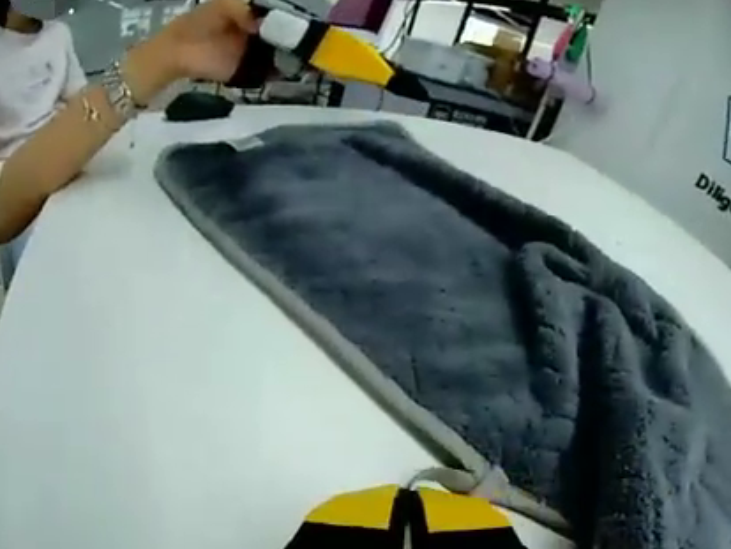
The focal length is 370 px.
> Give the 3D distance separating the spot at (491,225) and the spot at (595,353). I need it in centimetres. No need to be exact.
The distance is about 16 centimetres.
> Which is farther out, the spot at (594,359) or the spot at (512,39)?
That's the spot at (512,39).
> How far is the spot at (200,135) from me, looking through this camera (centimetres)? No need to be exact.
The spot at (200,135) sits about 39 centimetres away.
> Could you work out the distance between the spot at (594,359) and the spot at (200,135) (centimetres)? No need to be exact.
Straight line: 44 centimetres.
